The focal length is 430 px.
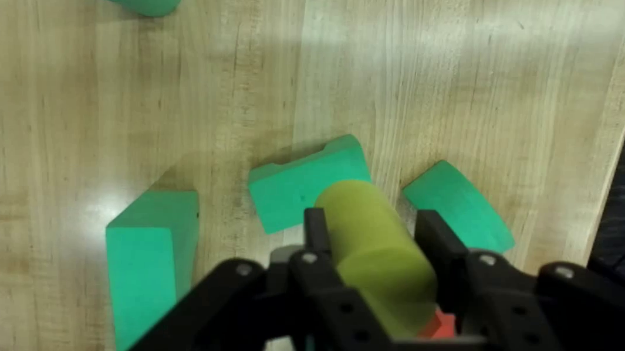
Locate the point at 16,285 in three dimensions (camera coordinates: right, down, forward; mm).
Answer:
(-224, 84, 315)

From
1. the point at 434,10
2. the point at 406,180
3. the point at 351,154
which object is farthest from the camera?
the point at 406,180

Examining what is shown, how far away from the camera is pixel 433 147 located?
0.31m

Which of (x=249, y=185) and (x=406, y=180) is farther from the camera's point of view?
(x=406, y=180)

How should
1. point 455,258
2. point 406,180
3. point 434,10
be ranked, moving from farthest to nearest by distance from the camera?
point 406,180 > point 434,10 > point 455,258

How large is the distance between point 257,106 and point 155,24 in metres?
0.08

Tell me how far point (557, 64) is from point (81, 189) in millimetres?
339

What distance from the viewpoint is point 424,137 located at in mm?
306

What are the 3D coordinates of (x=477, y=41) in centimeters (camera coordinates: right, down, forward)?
(10.9, -8.9, 29.2)

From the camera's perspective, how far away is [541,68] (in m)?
0.30

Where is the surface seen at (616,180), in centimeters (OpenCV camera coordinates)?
(101.2, 1.9, 147.9)

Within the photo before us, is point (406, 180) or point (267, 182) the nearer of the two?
point (267, 182)

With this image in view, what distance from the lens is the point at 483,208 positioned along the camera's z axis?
0.28 meters

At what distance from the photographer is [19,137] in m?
0.29

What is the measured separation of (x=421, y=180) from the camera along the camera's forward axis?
0.31 meters

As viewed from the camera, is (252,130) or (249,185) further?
(252,130)

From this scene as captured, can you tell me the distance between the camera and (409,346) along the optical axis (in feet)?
0.30

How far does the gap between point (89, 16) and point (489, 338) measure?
29.1 centimetres

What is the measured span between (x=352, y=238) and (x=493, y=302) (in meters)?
0.06

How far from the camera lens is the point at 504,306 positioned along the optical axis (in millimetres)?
98

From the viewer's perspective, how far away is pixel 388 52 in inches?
11.45

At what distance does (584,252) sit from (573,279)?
0.848 feet

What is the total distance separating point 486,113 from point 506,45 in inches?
1.77
